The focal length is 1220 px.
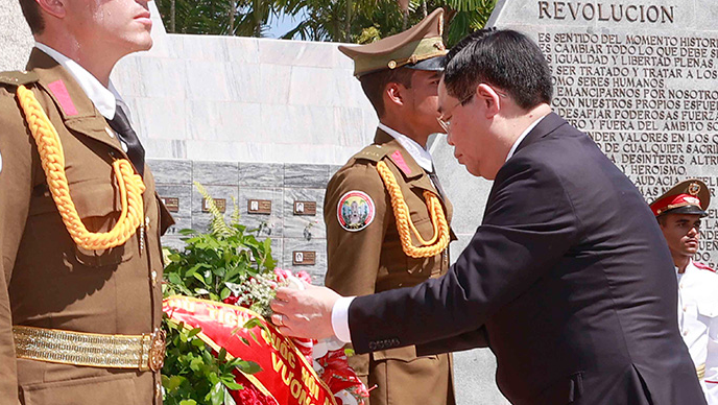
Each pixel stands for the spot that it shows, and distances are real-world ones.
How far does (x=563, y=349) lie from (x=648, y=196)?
6.62 m

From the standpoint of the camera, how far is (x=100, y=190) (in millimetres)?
2432

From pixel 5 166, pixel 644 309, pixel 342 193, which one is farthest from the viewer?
pixel 342 193

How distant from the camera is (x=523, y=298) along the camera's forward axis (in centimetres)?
289

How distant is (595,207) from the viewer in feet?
9.34

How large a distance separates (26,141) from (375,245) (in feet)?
6.38

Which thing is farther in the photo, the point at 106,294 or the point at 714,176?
the point at 714,176

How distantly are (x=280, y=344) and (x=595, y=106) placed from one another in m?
6.40

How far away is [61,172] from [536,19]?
714 centimetres

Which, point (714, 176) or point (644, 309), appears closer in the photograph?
point (644, 309)

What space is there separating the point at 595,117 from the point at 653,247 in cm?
632

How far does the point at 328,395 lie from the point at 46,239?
123 centimetres

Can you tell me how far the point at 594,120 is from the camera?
29.9 ft

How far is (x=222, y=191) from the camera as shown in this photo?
421 inches

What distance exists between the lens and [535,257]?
111 inches

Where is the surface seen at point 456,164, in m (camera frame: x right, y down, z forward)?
(0.70, -0.27, 8.78)

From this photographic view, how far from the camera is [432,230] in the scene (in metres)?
4.31

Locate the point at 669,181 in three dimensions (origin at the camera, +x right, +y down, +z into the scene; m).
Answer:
(2.32, -0.16, 9.18)

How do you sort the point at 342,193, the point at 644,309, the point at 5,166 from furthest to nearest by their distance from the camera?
the point at 342,193 → the point at 644,309 → the point at 5,166

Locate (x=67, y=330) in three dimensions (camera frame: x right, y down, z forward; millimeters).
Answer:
(-569, 249, 2365)

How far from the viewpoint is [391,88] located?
4552 millimetres

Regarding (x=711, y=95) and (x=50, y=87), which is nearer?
(x=50, y=87)

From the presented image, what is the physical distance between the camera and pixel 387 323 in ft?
9.96
